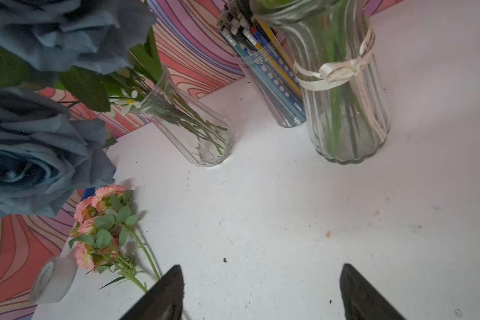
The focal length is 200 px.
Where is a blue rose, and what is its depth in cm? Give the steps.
Position in the image: (49, 159)
Edges: (53, 101), (53, 216)
Apparent size = 216 - 101 = 115 px
Physical size ≈ 7.7 cm
Distance = focal length · physical size / apparent size = 200 · 7.7 / 115 = 13.4 cm
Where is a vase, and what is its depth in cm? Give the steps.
Position in the image: (194, 127)
Edges: (150, 91), (227, 156)
Apparent size = √((227 - 150)² + (156 - 91)²) = 101 px
Physical size ≈ 17.3 cm
Distance = focal length · physical size / apparent size = 200 · 17.3 / 101 = 34.3 cm
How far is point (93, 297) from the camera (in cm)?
43.6
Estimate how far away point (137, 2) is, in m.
0.143
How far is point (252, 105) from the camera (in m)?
0.456
